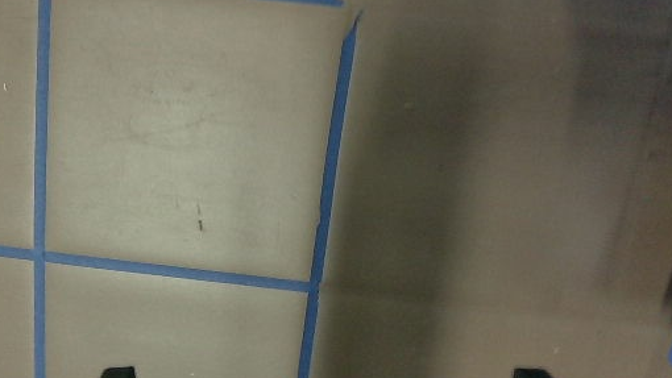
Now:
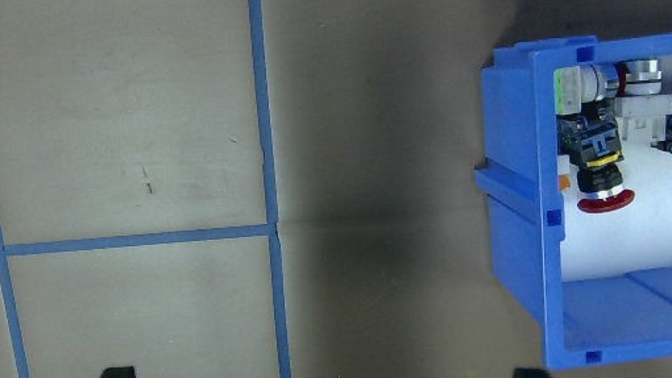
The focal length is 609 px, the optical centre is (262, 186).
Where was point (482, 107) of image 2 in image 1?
[546, 215]
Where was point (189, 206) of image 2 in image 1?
[236, 250]
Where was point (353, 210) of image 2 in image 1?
[397, 286]
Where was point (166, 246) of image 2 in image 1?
[205, 284]
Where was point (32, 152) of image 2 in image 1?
[92, 167]
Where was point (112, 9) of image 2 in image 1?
[202, 46]
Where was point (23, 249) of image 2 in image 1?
[63, 258]
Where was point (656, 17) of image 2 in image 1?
out of view
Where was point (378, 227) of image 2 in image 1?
[417, 307]
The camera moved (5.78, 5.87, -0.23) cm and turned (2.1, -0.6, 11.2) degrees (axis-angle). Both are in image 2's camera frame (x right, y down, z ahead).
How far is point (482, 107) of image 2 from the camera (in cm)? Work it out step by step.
In image 1: (546, 215)
Lens distortion: small
Without the rotation = (546, 215) rotated by (-2.1, 0.6, -11.2) degrees = (556, 181)
Shift in x = 556 - 482 = 74 px
Pixels from centre = 556 - 262 = 294 px
Depth = (focal length * move right - pixels from centre * move ahead) / shift = (609 * 5.78 - 294 * (-0.23)) / 74 = (3520.02 - (-67.62)) / 74 = 3587.64 / 74 = 48.5 cm
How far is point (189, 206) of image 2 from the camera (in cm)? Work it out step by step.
In image 1: (236, 250)
Lens distortion: small
Without the rotation = (236, 250) rotated by (-2.1, 0.6, -11.2) degrees = (257, 276)
Shift in y = 276 - 206 = 70 px
Pixels from centre = 276 - 186 = 90 px
Depth = (focal length * move down - pixels from centre * move ahead) / shift = (609 * 5.87 - 90 * (-0.23)) / 70 = (3574.83 - (-20.7)) / 70 = 3595.53 / 70 = 51.4 cm
